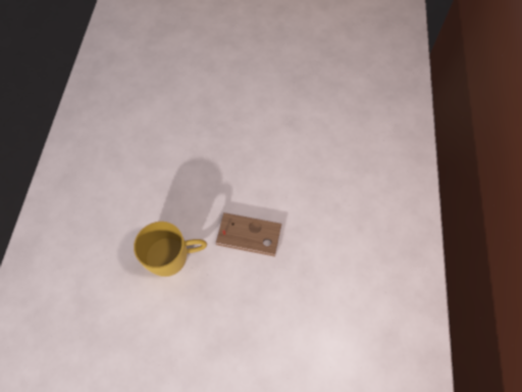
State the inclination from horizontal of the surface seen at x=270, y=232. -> 1 deg
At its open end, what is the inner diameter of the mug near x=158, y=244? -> 8 cm
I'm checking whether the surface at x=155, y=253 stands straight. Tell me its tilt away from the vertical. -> 90 deg
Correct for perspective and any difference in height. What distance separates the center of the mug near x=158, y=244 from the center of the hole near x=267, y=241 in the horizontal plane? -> 20 cm
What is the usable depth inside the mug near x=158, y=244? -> 7 cm
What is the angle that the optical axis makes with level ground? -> 64 deg
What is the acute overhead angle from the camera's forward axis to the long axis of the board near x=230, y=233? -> 76 deg
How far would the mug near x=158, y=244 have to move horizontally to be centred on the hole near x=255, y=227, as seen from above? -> 18 cm
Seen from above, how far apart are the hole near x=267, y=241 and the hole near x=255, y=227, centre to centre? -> 4 cm
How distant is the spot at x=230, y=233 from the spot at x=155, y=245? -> 15 cm
